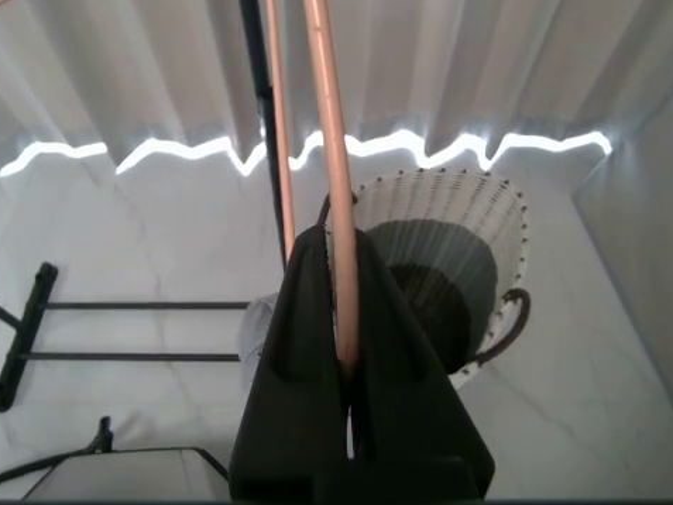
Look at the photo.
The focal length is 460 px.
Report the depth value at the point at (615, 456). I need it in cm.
approx. 101.6 cm

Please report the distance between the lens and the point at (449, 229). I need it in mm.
approx. 981 mm

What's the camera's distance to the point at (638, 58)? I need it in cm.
approx. 123.1 cm

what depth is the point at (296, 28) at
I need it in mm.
approx. 1108 mm

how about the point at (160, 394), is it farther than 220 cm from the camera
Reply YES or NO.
NO

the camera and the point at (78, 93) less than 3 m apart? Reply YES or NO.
YES

